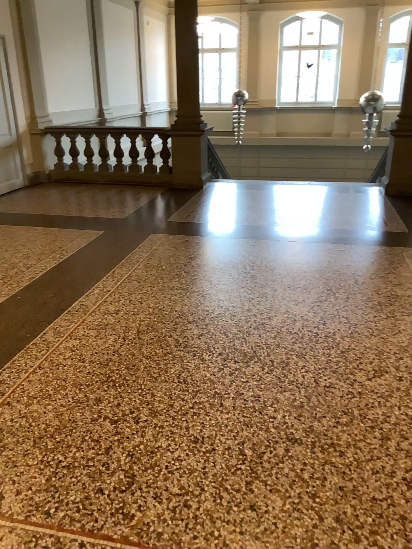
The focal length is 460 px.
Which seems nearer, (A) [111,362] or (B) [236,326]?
(A) [111,362]

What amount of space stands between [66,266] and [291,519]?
3035mm

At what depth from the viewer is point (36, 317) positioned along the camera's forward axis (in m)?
3.20

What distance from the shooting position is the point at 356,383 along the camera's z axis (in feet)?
7.98

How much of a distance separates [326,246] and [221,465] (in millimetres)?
3010

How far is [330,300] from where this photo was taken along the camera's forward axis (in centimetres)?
339

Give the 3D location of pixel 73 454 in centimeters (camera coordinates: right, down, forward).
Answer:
(-57, 81, 197)

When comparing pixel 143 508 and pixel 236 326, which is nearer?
pixel 143 508

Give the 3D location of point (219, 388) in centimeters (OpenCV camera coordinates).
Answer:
(7, 64, 242)

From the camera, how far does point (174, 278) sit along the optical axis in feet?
12.4

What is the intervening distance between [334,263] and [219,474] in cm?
263

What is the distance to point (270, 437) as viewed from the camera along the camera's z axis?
2.06 meters

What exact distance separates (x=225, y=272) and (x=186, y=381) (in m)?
1.59

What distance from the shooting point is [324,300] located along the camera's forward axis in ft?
11.1

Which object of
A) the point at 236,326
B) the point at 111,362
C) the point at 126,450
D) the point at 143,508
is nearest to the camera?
the point at 143,508

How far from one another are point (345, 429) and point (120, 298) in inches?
76.3

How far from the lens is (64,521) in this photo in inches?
65.9

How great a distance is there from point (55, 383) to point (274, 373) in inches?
47.0

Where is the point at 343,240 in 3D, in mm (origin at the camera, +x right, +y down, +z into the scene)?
(1417, -290, 4672)

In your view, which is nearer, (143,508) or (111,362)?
(143,508)

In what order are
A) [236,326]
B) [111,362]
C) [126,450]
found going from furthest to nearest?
[236,326] → [111,362] → [126,450]

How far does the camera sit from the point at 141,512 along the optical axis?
5.57ft

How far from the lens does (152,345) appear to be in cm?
283
